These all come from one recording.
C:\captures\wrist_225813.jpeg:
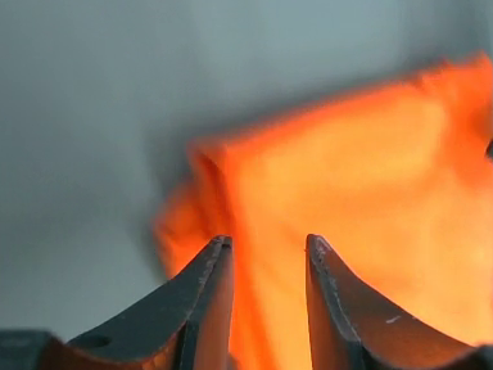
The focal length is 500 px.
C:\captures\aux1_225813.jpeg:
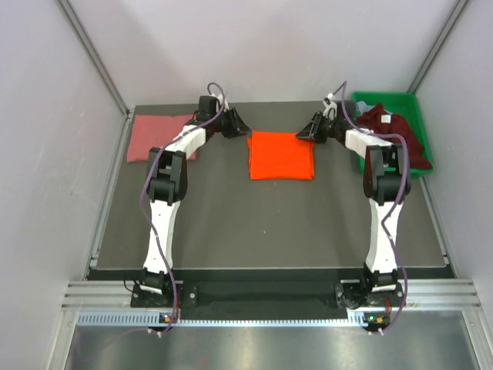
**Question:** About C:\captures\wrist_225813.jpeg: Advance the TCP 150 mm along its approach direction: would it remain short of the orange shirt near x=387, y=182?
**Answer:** Nope.

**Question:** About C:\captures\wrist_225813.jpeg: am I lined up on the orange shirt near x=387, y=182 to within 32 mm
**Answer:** Nope.

